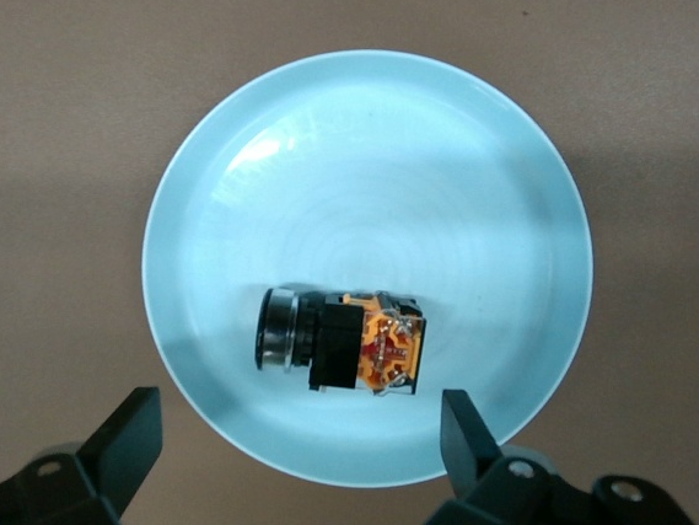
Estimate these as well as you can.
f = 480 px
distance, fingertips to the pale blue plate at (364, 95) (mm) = 128
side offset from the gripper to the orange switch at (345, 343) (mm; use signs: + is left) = -16
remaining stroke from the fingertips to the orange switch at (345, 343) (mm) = 26
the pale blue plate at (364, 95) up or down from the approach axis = up
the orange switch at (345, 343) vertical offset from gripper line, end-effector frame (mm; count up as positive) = +17
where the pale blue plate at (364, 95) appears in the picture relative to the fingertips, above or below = above
